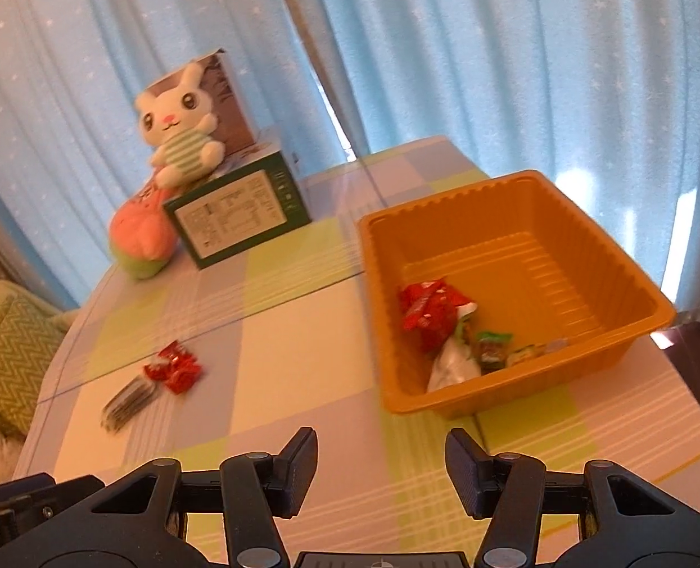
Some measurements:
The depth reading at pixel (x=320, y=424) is thirty-five centimetres.
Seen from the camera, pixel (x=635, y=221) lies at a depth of eighty-three centimetres.
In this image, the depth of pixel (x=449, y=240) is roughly forty-seven centimetres.
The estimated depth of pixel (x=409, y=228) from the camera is forty-six centimetres.
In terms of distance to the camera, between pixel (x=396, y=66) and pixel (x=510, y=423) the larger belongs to pixel (x=396, y=66).
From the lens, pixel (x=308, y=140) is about eighty-four centimetres away.
